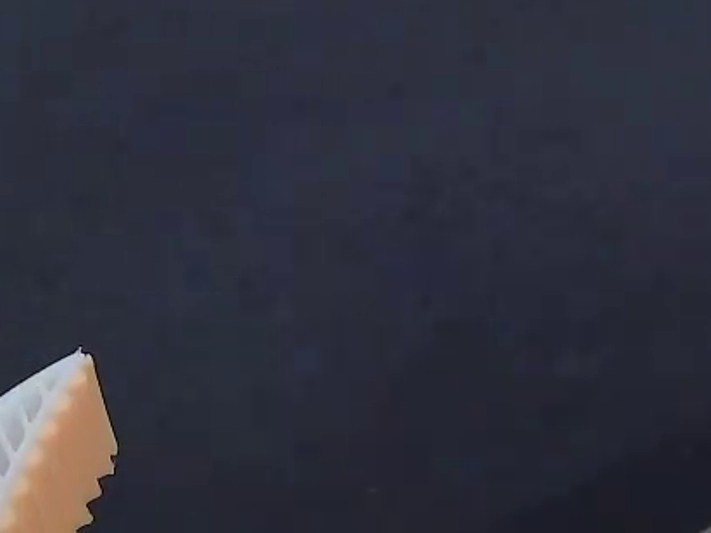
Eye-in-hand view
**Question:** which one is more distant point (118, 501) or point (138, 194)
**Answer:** point (138, 194)

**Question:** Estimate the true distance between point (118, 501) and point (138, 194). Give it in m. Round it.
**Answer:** 0.14 m

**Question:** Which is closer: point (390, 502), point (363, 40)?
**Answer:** point (390, 502)

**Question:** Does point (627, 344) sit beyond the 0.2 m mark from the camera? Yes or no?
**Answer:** yes

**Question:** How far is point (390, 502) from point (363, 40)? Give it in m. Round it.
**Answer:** 0.21 m

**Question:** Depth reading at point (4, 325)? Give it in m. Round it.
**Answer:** 0.39 m

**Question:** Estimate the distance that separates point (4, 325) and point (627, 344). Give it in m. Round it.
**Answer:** 0.26 m

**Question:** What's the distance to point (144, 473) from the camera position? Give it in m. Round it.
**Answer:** 0.36 m

